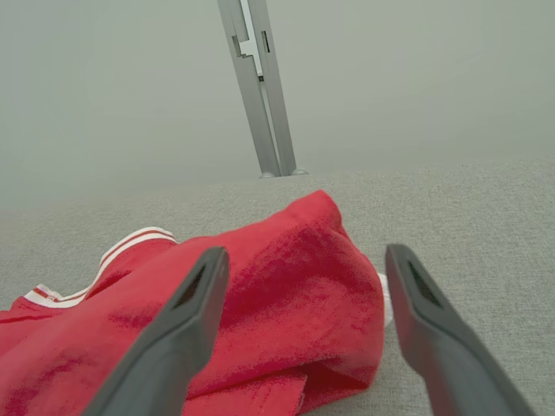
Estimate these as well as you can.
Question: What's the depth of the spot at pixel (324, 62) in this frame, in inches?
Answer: 27.2 in

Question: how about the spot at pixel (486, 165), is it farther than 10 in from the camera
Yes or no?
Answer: yes

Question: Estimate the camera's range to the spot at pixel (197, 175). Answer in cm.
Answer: 85.1 cm

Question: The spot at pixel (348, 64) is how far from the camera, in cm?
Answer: 68.5 cm

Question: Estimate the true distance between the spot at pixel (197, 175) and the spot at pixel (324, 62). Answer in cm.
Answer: 35.2 cm

